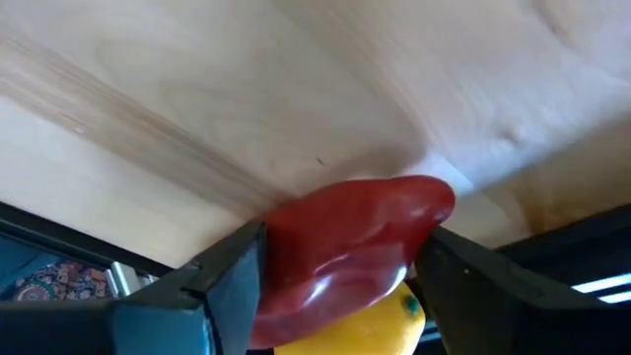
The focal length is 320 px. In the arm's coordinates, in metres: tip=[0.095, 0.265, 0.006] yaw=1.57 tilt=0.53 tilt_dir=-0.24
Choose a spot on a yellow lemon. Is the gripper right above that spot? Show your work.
Yellow lemon: pixel (380, 330)
Going straight down, the gripper lands at: (346, 230)
Offset right in the image ≈ 0.015 m
Offset up in the image ≈ -0.022 m
Image right, in the arm's axes = (cos(yaw), sin(yaw)) = (cos(1.57), sin(1.57)) = (0.001, 1.000)
Image up, in the arm's axes = (-sin(yaw), cos(yaw)) = (-1.000, 0.001)
Move = offset right * image right + offset up * image up = 0.015 * (0.001, 1.000) + (-0.022) * (-1.000, 0.001) = (0.022, 0.015) m
Target = tip + move = (0.095, 0.265) + (0.022, 0.015) = (0.117, 0.280) m
Length of the move = sqrt(0.022^2 + 0.015^2) = 0.027 m
Lined up (within 0.02 m)? 0.027 >= 0.02, so no
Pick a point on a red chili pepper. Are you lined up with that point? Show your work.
Red chili pepper: pixel (349, 233)
Going straight down, the gripper lands at: (346, 230)
Offset right in the image ≈ 0.001 m
Offset up in the image ≈ 0.016 m
Image right, in the arm's axes = (cos(yaw), sin(yaw)) = (cos(1.57), sin(1.57)) = (0.001, 1.000)
Image up, in the arm's axes = (-sin(yaw), cos(yaw)) = (-1.000, 0.001)
Move = offset right * image right + offset up * image up = 0.001 * (0.001, 1.000) + 0.016 * (-1.000, 0.001) = (-0.016, 0.001) m
Target = tip + move = (0.095, 0.265) + (-0.016, 0.001) = (0.079, 0.266) m
Length of the move = sqrt((-0.016)^2 + 0.001^2) = 0.016 m
Lined up (within 0.02 m)? 0.016 < 0.02, so yes
